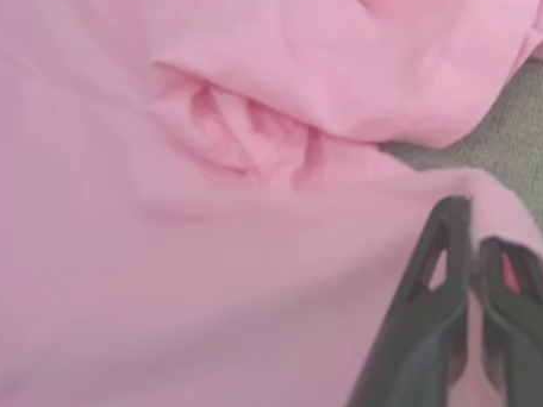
Tell me the distance between the camera and the surface at (268, 44). In centimeters, please.
Answer:
16.4 cm
depth check: the surface at (460, 32) vs the surface at (119, 42), which is farther
Answer:
the surface at (119, 42)
Which is the far one, the surface at (124, 36) or the surface at (349, 337)?
Answer:
the surface at (124, 36)
the depth at the surface at (424, 114)? In centimeters, please.
Answer:
15.0 cm
Next, the distance between the surface at (460, 32) and the surface at (124, 36). In centimeters, please.
Answer:
10.5 cm
Tell me the distance from the viewpoint to the surface at (154, 371). In centimeters, please.
Answer:
15.9 cm
How far is the surface at (424, 114) away from the surface at (268, 44)? In centimeters, please.
Answer:
4.7 cm
